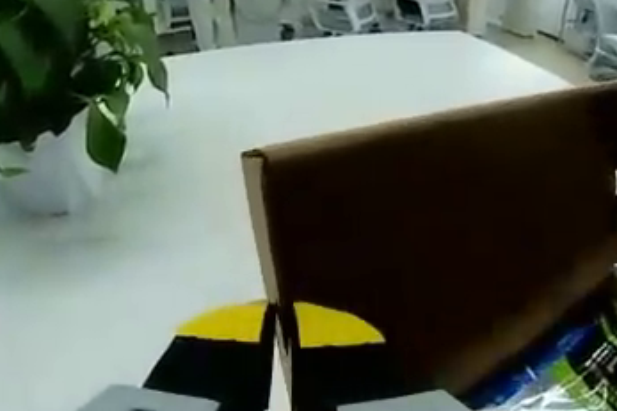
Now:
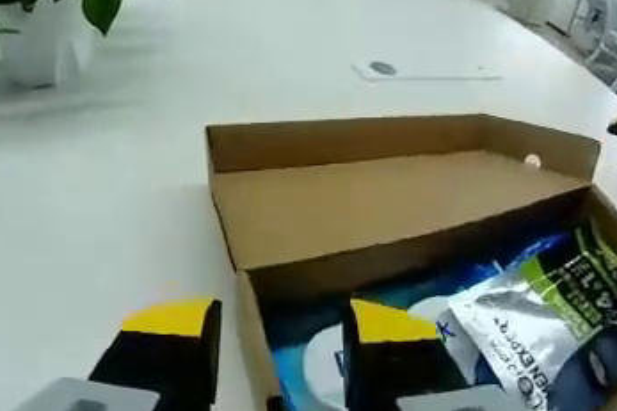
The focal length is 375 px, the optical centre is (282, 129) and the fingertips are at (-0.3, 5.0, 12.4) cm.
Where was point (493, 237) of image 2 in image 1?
[528, 347]
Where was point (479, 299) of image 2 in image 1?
[515, 410]
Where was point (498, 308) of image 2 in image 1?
out of view
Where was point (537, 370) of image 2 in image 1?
out of view
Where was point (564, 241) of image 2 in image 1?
[590, 331]
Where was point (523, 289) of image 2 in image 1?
[554, 391]
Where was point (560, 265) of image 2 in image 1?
[588, 358]
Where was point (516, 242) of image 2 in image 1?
[547, 345]
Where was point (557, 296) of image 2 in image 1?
[584, 389]
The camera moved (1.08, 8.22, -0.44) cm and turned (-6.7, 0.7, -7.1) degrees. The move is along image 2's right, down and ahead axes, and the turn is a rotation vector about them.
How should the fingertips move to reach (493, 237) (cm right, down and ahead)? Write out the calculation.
In image 1: (528, 347)
Lens distortion: too large to triangulate
Depth ≈ 21.5 cm
Right of the camera ≈ 14.1 cm
Down from the camera ≈ 7.2 cm
Offset = (right, down, depth) − fingertips = (14.1, 7.2, 21.5) − (-0.3, 5.0, 12.4) = (14.4, 2.2, 9.1) cm
If I closed now, would that point be between the fingertips? no
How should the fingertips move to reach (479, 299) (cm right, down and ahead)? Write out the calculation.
In image 1: (515, 410)
Lens distortion: too large to triangulate
Depth ≈ 18.9 cm
Right of the camera ≈ 12.0 cm
Down from the camera ≈ 10.4 cm
Offset = (right, down, depth) − fingertips = (12.0, 10.4, 18.9) − (-0.3, 5.0, 12.4) = (12.3, 5.4, 6.5) cm
If I closed now, would that point be between the fingertips? no
